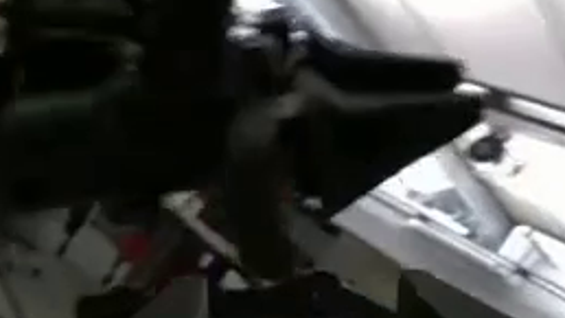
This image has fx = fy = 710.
The z-distance from the camera to the spot at (445, 244) is 216.9 inches.
The camera is separated from the spot at (469, 183) by 218.8 inches.
The range from the camera to the spot at (171, 1) is 12.1 inches.
